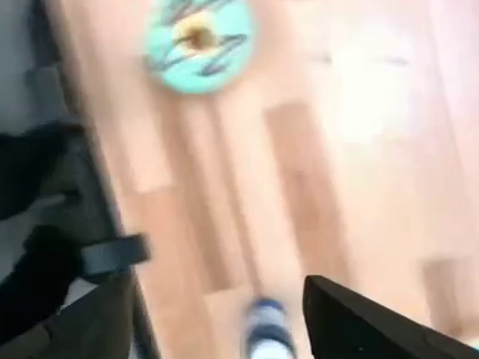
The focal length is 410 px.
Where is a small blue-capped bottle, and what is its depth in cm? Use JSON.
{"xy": [269, 339], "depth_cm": 27.9}
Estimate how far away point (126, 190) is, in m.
0.35
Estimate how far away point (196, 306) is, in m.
0.36
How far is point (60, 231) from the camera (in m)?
0.37
